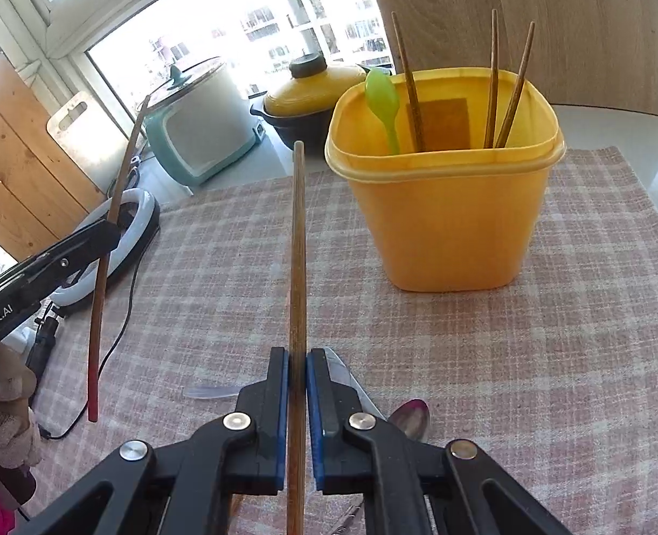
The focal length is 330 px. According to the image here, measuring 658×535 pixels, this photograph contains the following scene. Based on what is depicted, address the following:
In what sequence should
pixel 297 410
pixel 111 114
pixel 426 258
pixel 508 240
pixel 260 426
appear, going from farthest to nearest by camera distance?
pixel 111 114 → pixel 426 258 → pixel 508 240 → pixel 297 410 → pixel 260 426

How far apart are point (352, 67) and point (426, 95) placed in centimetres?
21.0

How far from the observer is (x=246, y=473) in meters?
0.06

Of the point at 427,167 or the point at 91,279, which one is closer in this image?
the point at 427,167

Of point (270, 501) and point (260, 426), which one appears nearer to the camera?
point (260, 426)

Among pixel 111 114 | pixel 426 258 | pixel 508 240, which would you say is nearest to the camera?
pixel 508 240

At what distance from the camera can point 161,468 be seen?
2.38 inches

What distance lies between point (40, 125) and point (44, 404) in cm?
52.2

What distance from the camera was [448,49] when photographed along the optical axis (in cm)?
36.2

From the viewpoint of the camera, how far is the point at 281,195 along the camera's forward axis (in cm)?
39.9

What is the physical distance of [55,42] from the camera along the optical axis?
384 mm

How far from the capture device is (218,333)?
0.30 m

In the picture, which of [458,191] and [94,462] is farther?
[94,462]

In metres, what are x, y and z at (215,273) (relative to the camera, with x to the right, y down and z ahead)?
(-0.125, 0.006, 0.351)

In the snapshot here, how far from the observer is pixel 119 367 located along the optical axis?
30.9cm

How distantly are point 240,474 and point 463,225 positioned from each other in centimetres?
17.5

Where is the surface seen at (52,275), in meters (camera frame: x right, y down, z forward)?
(-0.133, 0.004, 0.119)

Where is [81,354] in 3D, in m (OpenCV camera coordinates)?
(-0.325, 0.117, 0.340)

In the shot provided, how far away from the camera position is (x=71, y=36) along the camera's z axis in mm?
384

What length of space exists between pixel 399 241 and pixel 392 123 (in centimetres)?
9.1

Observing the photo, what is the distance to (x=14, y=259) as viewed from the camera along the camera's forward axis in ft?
1.28

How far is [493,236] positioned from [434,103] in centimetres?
11.3

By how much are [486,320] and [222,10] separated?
0.63 meters
